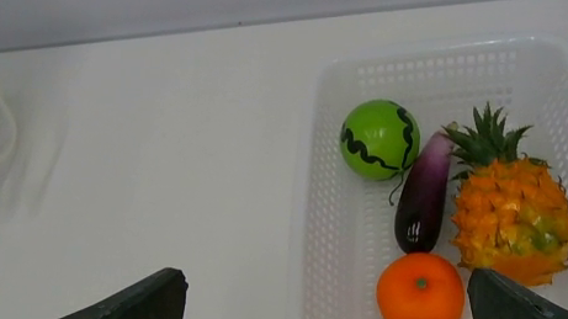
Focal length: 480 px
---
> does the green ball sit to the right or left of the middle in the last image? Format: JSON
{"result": "right"}
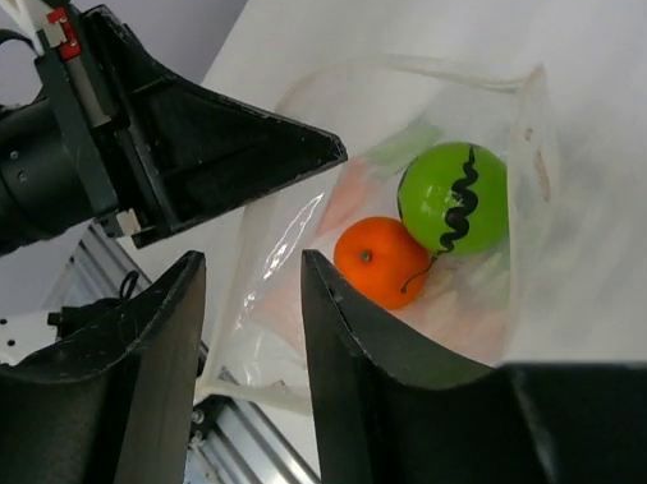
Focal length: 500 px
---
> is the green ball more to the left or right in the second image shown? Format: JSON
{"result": "right"}
